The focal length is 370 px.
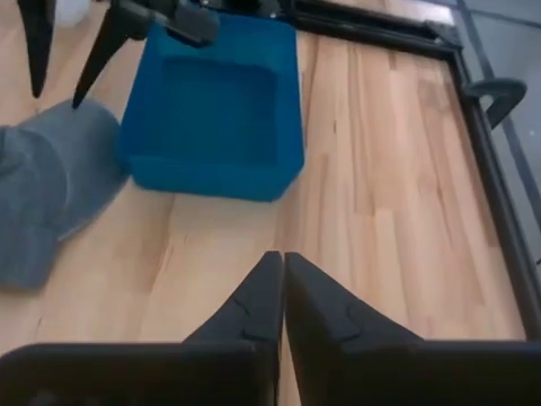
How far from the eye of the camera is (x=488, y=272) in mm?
427

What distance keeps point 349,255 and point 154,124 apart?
28.1 cm

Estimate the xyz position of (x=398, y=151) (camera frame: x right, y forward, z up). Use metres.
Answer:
(0.173, 0.506, 0.070)

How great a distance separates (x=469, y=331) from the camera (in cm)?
38.5

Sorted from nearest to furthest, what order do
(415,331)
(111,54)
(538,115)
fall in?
(111,54), (415,331), (538,115)

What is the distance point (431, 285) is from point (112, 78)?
1.541 feet

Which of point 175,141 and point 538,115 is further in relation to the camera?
point 538,115

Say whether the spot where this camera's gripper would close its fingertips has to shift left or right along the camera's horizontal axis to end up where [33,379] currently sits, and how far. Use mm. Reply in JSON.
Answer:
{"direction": "left", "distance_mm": 28}

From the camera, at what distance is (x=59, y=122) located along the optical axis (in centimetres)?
37.0

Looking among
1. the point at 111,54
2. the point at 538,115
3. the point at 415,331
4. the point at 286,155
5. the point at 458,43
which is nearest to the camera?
the point at 111,54

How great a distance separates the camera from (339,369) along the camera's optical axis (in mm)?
62

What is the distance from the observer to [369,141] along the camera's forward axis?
50.6 centimetres

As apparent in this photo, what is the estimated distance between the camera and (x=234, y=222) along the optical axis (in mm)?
397

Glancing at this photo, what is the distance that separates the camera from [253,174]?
14.32 inches

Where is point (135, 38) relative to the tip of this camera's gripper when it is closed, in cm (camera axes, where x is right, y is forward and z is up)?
(-10.5, 15.6, 14.1)

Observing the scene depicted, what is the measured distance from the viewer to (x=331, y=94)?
0.545 meters

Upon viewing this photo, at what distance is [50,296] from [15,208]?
0.085 m

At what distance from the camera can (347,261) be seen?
0.400 metres

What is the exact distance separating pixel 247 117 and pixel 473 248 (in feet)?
1.053

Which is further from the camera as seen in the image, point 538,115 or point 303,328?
point 538,115

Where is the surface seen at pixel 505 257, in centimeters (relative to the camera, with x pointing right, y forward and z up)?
(27.7, 44.2, -6.4)

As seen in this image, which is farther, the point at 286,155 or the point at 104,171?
the point at 286,155

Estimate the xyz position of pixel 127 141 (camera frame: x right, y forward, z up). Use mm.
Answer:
(-147, 370, 63)

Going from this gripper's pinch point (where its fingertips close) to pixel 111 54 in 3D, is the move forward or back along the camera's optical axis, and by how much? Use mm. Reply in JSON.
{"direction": "forward", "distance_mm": 145}

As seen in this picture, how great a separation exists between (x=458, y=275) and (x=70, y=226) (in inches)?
16.26

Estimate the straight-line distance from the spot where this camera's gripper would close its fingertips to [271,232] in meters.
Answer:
0.290

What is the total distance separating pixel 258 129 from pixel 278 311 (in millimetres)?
423
